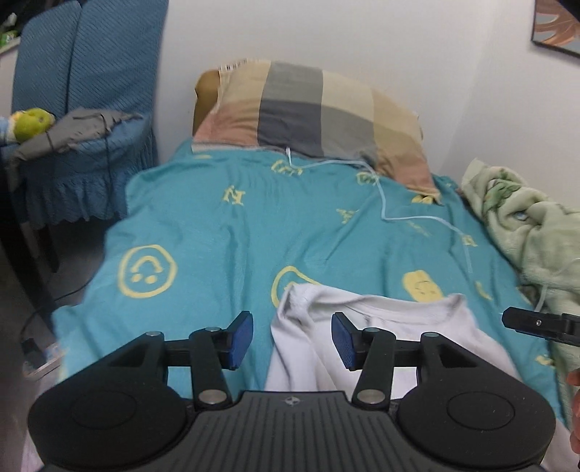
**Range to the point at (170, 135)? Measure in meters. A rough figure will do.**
Around 0.94 m.

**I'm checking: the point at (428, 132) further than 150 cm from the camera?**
no

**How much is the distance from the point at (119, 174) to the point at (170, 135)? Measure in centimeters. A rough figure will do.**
Somewhere around 41 cm.

